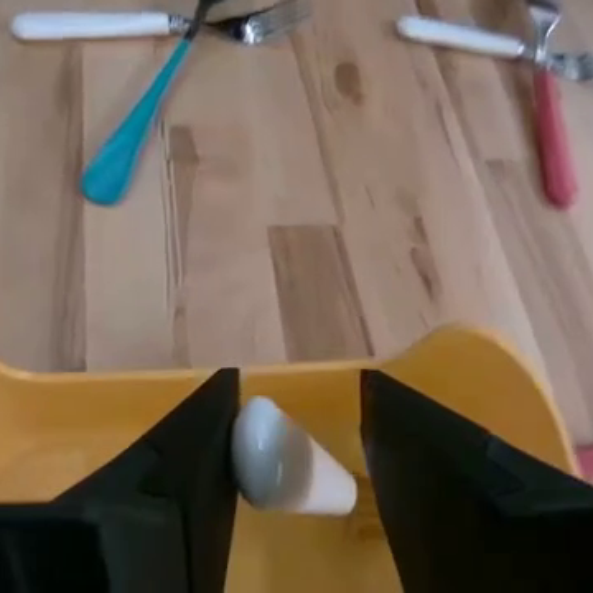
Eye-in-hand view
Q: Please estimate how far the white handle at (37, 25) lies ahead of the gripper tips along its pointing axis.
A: Still 230 millimetres.
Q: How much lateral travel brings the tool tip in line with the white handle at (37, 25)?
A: 132 millimetres to the left.
